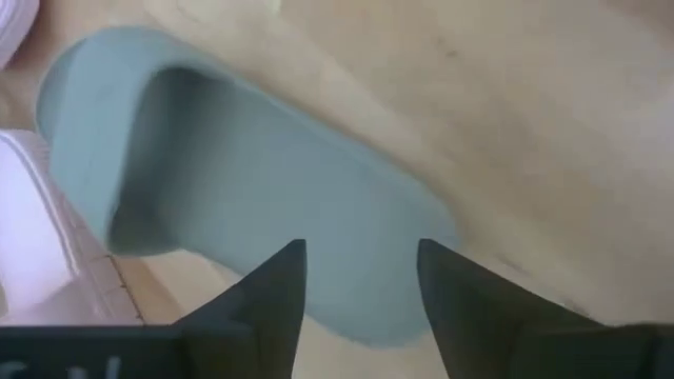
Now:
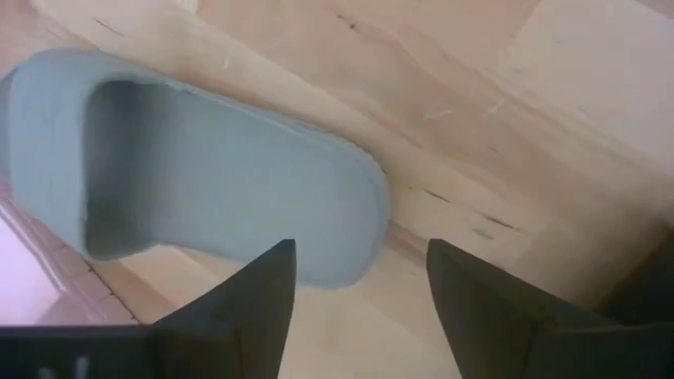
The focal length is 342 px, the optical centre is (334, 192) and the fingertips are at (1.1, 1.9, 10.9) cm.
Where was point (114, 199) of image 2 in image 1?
[149, 193]
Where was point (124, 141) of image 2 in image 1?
[175, 133]
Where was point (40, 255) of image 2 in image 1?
[63, 233]
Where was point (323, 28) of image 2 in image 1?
[417, 52]
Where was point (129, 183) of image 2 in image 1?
[170, 179]
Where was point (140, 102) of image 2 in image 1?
[201, 95]
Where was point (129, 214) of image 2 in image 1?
[163, 212]
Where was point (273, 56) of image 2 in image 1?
[353, 71]
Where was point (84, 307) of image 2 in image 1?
[93, 298]
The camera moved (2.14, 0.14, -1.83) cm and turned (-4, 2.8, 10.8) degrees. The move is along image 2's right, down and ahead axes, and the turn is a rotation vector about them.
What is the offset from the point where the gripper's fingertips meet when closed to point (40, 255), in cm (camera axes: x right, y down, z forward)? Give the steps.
In image 1: (63, 233)
Lens distortion: small
Without the rotation = (63, 233) rotated by (4, -2.8, -10.8) degrees = (49, 263)
Shift in x = 49 − 40 = 9 px, too small to triangulate
Depth ≈ 24.8 cm
Right of the camera ≈ -21.7 cm
Down from the camera ≈ 4.7 cm
From the fingertips = (right, down, depth) − fingertips = (-21.7, 4.7, 24.8) − (1.1, 1.9, 10.9) = (-22.8, 2.8, 13.9) cm
Between the fingers? no
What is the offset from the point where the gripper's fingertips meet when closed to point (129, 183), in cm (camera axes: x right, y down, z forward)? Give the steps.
In image 1: (170, 179)
Lens distortion: small, but the point shifts too little to triangulate reliably
Depth ≈ 22.0 cm
Right of the camera ≈ -13.4 cm
Down from the camera ≈ -0.5 cm
From the fingertips = (right, down, depth) − fingertips = (-13.4, -0.5, 22.0) − (1.1, 1.9, 10.9) = (-14.5, -2.4, 11.1) cm
Between the fingers? no
